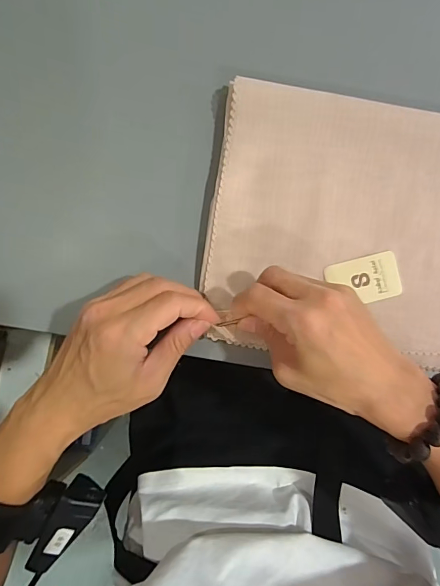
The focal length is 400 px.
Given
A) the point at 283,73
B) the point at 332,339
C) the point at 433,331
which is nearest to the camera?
the point at 332,339

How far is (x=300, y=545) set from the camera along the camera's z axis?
33.8cm

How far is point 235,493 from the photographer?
0.41m

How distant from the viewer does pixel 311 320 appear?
0.25m

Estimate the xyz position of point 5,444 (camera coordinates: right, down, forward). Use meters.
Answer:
(-0.145, 0.106, 0.287)

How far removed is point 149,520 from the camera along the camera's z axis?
396 millimetres

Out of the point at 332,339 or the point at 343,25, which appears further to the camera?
the point at 343,25

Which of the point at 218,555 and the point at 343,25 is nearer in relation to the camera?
the point at 218,555

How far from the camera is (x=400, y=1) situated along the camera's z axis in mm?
369

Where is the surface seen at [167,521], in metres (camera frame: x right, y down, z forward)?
(-0.050, 0.232, 0.395)

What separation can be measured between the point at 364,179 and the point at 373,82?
0.14 meters

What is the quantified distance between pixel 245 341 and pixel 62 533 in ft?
0.65

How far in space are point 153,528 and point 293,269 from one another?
293 millimetres

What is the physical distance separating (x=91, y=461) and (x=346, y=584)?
2.645 ft

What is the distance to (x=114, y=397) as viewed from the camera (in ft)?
0.93

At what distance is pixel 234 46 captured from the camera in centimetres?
42.5

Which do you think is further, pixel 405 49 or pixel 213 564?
pixel 405 49

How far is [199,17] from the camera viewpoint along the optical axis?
1.363 ft

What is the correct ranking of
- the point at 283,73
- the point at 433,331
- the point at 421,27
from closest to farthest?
the point at 433,331, the point at 421,27, the point at 283,73

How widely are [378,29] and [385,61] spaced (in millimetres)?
28

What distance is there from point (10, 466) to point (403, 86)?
481mm

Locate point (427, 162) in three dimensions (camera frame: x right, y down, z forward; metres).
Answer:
(0.179, -0.111, 0.325)

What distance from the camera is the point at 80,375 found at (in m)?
0.28
